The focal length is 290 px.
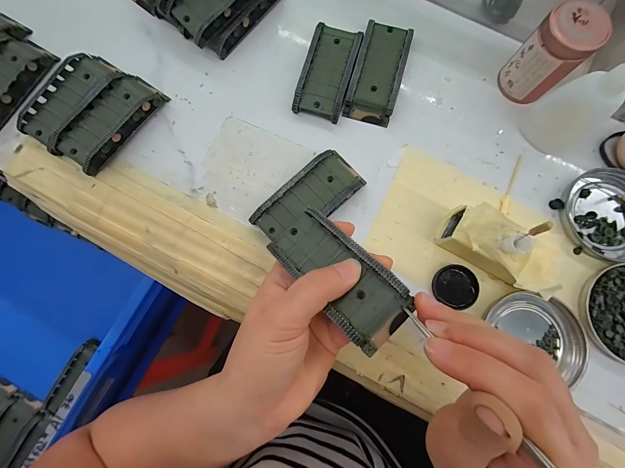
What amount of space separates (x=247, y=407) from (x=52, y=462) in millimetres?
188

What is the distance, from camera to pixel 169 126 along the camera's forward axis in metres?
0.274

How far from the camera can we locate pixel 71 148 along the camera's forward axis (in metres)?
0.252

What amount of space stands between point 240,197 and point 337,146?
0.326 ft

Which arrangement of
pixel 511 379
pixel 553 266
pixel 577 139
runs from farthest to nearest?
pixel 577 139 > pixel 553 266 > pixel 511 379

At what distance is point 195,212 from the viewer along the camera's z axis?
0.255m

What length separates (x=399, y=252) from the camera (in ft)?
0.820

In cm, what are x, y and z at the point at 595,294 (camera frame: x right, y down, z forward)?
(22.6, 4.9, 23.4)

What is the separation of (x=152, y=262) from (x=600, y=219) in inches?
15.13

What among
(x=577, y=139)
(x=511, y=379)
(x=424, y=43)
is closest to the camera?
(x=511, y=379)

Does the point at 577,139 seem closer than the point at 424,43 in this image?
Yes

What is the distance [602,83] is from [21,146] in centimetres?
47.6

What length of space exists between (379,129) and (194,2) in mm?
204

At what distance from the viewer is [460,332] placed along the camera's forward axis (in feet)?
0.479

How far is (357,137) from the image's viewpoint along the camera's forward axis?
0.270 metres

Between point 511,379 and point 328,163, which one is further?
point 328,163

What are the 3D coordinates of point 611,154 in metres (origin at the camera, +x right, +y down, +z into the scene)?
(0.266, -0.071, 0.261)

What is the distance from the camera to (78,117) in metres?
0.255

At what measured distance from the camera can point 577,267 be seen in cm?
24.8

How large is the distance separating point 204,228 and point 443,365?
0.201 m

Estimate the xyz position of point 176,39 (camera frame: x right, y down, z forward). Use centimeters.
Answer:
(-13.4, -19.3, 29.0)

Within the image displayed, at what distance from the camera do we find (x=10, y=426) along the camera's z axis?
380mm

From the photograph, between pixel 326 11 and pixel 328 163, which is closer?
pixel 328 163
